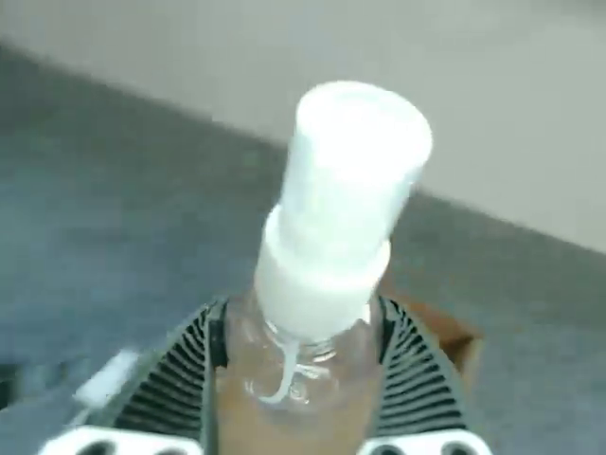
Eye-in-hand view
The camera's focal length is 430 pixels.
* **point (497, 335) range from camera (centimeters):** 36.1
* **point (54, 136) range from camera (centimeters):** 48.5
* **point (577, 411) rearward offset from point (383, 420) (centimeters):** 24.1
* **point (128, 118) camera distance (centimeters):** 51.5
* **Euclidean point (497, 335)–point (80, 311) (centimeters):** 34.4
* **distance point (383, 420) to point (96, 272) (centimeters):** 35.4
